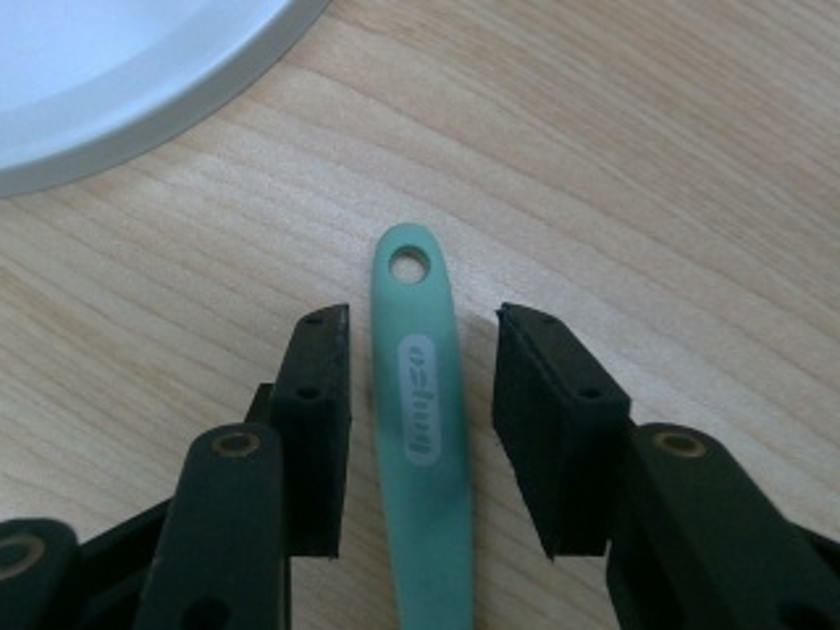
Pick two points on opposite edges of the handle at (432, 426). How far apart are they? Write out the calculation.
Actual size ~ 1.7 cm
Edges: (377, 432), (465, 423)
Size in the image = sqrt((465 - 377)**2 + (432 - 423)**2) = 88 px
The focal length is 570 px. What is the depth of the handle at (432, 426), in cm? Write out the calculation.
Distance from the camera = focal length * actual size / size in the image = 570 * 1.7 / 88 = 11.0 cm
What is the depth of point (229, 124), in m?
0.123
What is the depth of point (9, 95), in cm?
11.5
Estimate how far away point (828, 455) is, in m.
0.114
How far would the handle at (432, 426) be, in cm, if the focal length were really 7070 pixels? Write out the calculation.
Distance from the camera = focal length * actual size / size in the image = 7070 * 1.7 / 88 = 136.6 cm
